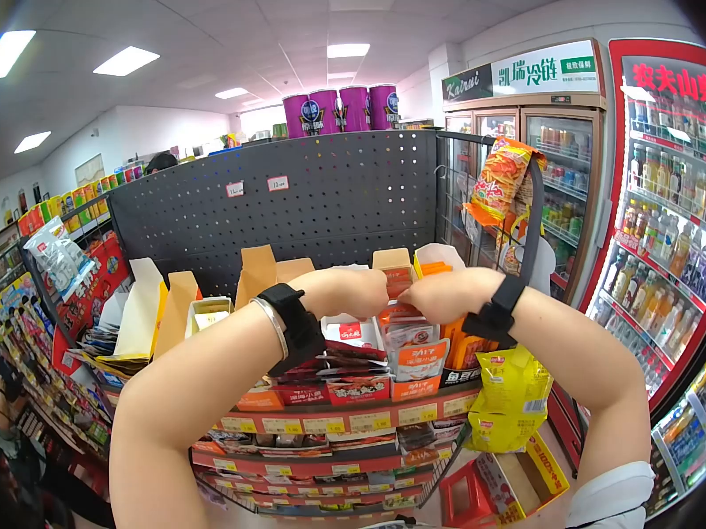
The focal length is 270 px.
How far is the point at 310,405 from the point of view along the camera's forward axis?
1.176 ft

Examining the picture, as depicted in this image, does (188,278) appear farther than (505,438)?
Yes

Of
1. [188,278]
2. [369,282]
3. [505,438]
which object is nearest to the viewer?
[369,282]

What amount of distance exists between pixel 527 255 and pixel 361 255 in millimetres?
343

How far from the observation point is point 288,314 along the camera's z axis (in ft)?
0.69

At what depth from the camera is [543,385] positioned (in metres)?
0.27

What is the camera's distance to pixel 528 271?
268mm

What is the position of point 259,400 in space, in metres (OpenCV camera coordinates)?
(-0.134, 0.196, 0.337)

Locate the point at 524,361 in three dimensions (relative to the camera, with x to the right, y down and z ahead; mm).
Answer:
(222, 125, 283)

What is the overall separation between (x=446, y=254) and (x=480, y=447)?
1.165 ft

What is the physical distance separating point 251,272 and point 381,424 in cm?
35.1

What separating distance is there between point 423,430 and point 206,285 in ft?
1.89

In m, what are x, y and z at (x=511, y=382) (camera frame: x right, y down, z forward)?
(0.208, 0.155, 0.288)

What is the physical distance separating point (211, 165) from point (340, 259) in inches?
12.77

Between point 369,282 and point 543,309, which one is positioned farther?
point 369,282

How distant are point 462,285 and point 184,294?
1.555ft

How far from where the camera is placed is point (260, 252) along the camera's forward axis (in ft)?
1.56

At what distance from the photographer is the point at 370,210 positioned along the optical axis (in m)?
0.52

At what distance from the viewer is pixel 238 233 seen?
514 mm

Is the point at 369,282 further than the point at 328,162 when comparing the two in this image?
No

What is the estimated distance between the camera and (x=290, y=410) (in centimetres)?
35.5

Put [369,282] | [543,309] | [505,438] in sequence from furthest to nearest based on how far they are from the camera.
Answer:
[505,438] > [369,282] > [543,309]

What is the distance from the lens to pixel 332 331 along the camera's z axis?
467 mm
